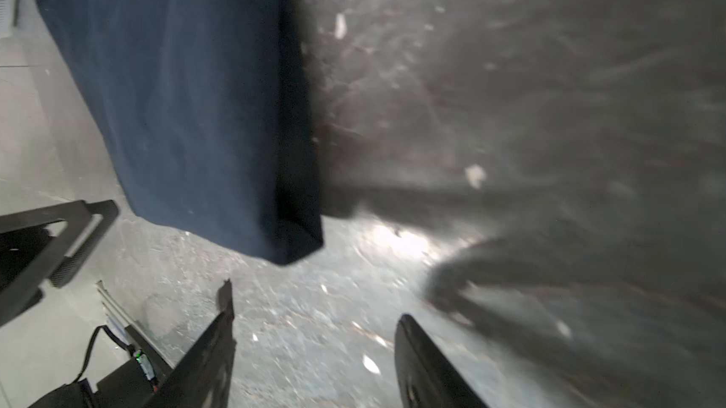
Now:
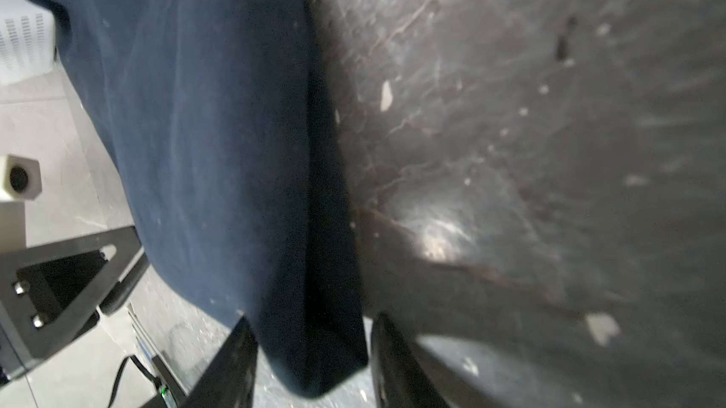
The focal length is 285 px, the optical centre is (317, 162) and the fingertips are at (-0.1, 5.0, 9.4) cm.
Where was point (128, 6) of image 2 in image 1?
out of view
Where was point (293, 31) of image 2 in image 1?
out of view
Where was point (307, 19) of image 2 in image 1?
out of view
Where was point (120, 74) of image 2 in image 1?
[109, 14]
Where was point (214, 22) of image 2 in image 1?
out of view
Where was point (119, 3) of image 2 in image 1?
out of view
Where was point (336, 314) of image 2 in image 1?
[299, 208]
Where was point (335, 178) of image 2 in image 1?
[301, 96]
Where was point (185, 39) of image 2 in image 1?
out of view
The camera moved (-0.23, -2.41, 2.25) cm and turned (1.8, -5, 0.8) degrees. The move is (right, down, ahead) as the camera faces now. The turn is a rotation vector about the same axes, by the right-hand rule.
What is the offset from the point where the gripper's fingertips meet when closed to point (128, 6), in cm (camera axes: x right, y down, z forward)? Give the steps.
In image 1: out of view, so can't triangulate
Estimated depth ≈ 11.1 cm
Right of the camera ≈ -7.4 cm
Down from the camera ≈ -5.7 cm
From the fingertips = (right, down, depth) − fingertips = (-7.4, -5.7, 11.1) − (-0.1, 5.0, 9.4) = (-7.3, -10.7, 1.7) cm
If I closed now, would that point be between the fingertips? no
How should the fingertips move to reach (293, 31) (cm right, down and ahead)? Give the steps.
In image 1: out of view, so can't triangulate
Estimated depth ≈ 7.8 cm
Right of the camera ≈ -0.6 cm
Down from the camera ≈ -3.4 cm
From the fingertips = (right, down, depth) − fingertips = (-0.6, -3.4, 7.8) − (-0.1, 5.0, 9.4) = (-0.5, -8.4, -1.6) cm
If I closed now, would that point be between the fingertips? no
